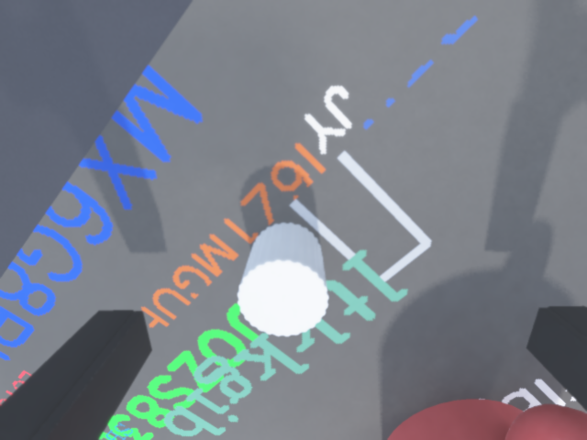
What's the camera's distance to the cap at 284,281? Answer in a sentence. Answer: I'd say 7.4 cm.
What's the camera's distance to the spot at 304,227? Answer in a sentence. Answer: I'd say 9.5 cm.
What's the camera's distance to the spot at 378,308? Answer in a sentence. Answer: I'd say 10.6 cm.
What's the camera's distance to the spot at 29,195? Answer in a sentence. Answer: I'd say 9.3 cm.
What's the camera's distance to the spot at 144,404? Answer in a sentence. Answer: I'd say 12.5 cm.
What's the camera's distance to the spot at 232,387? Answer in a sentence. Answer: I'd say 12.1 cm.
